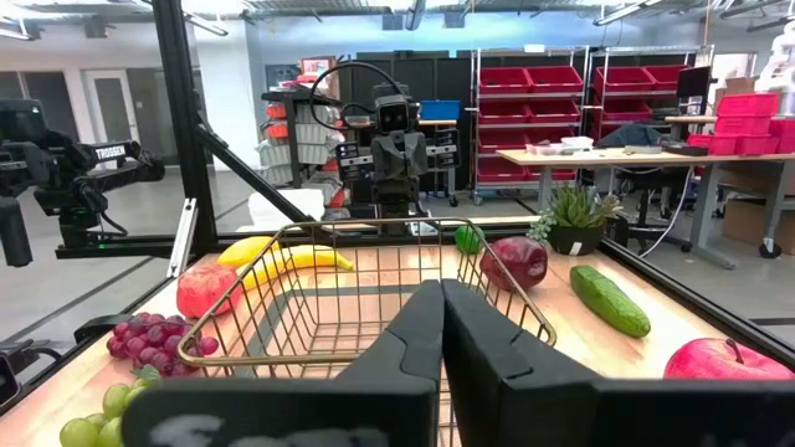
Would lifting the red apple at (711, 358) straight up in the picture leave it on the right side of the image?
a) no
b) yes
b)
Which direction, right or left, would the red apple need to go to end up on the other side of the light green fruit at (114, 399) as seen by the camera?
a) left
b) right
a)
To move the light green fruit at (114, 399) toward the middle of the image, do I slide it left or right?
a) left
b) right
b)
